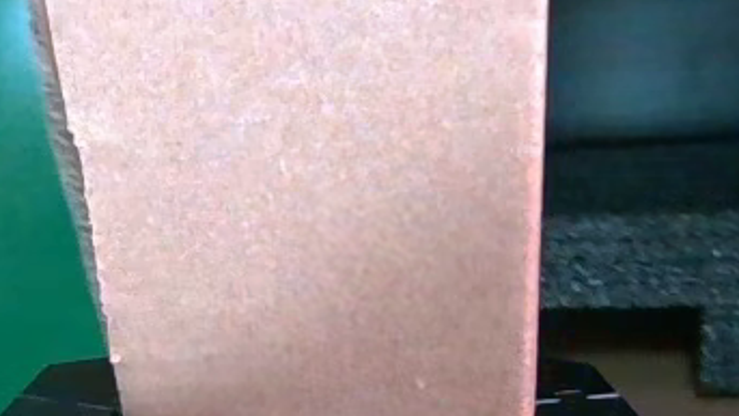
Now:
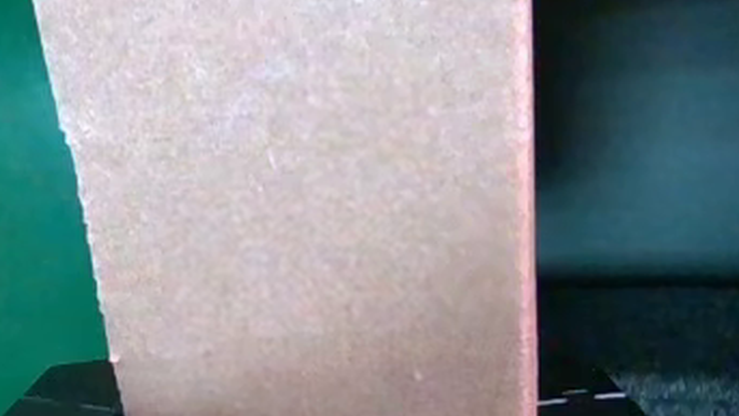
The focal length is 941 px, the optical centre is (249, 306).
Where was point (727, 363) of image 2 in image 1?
[629, 202]
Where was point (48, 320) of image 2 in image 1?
out of view
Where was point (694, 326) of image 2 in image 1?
[601, 175]
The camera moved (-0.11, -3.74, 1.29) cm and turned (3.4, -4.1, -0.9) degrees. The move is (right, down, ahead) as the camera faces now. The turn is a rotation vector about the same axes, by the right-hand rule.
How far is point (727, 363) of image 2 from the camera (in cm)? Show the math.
Same point in image 1: (629, 202)
Lens distortion: small
Corrected for the turn = (629, 202) rotated by (-3.4, 4.1, 0.9) degrees = (709, 262)
Shift in y = 262 - 363 = -101 px
Pixels from centre = 262 - 306 = -44 px
Depth = (focal length * move down - pixels from centre * move ahead) / shift = (941 * (-3.74) - (-44) * 1.29) / (-101) = (-3519.34 - (-56.76)) / (-101) = -3462.58 / (-101) = 34.3 cm
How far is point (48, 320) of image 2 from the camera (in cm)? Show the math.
Same point in image 1: out of view, so can't triangulate
Depth by eye ~ 157.1 cm
